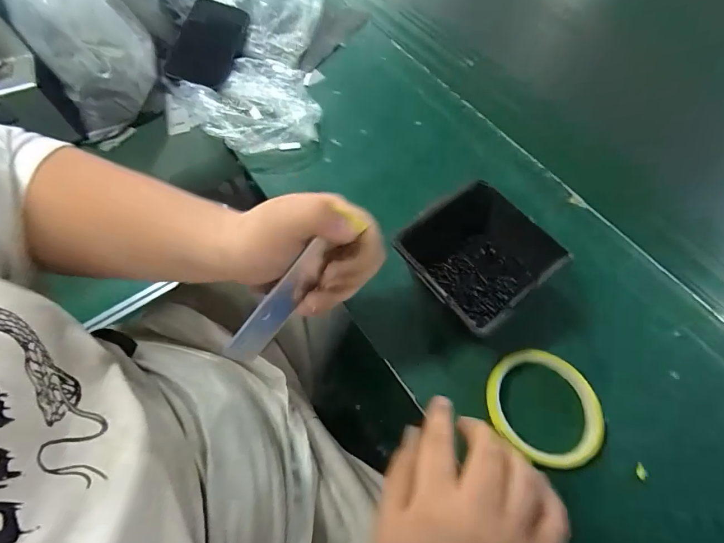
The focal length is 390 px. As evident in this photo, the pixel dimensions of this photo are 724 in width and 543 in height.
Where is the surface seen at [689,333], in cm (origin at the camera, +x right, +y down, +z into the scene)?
(30.8, 5.8, 34.4)

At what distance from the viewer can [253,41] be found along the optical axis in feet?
1.85

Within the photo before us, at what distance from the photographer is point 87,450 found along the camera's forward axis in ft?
0.80

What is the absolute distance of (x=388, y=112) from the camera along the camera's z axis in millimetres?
497

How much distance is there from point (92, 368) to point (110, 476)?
8.5 cm

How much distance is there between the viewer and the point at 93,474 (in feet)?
0.77

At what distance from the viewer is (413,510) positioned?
231mm

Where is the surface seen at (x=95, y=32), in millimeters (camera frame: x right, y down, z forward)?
(-305, -277, 461)

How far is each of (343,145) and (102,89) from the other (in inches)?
10.95

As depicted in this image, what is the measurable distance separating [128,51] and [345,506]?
0.57 metres

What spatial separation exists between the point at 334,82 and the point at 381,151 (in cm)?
13.5

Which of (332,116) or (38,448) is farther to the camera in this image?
(332,116)

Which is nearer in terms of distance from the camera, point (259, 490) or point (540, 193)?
point (259, 490)

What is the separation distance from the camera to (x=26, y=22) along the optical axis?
420 millimetres

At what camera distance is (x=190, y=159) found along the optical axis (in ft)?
1.62

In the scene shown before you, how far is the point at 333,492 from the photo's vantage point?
41.2 centimetres

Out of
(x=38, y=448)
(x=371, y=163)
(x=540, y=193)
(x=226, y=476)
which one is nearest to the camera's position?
(x=38, y=448)

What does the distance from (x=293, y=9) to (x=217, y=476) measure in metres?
0.65

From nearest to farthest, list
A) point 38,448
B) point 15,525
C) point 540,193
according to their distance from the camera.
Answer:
1. point 15,525
2. point 38,448
3. point 540,193

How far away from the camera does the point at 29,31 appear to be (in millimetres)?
423

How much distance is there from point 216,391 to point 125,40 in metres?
0.43

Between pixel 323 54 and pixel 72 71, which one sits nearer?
pixel 72 71

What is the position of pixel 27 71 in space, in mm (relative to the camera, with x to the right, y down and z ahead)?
(-363, -219, 443)
